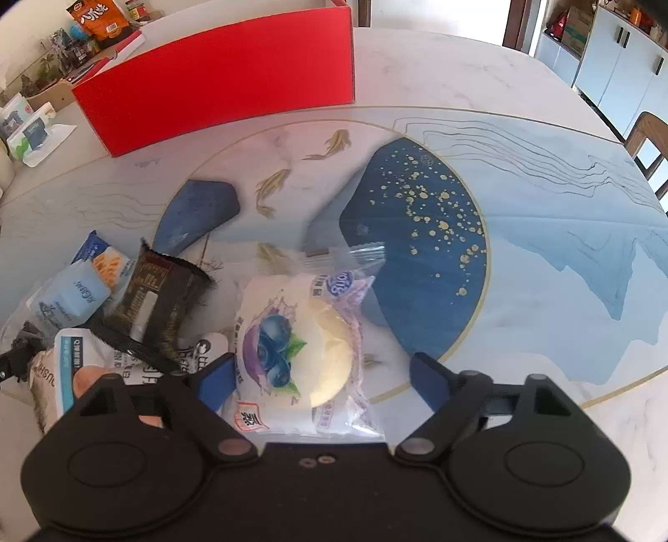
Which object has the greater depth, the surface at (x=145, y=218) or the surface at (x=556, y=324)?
the surface at (x=145, y=218)
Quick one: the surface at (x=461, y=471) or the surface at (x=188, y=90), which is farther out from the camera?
the surface at (x=188, y=90)
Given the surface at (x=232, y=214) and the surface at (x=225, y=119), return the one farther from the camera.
the surface at (x=225, y=119)
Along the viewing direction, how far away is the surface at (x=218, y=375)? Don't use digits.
eleven centimetres
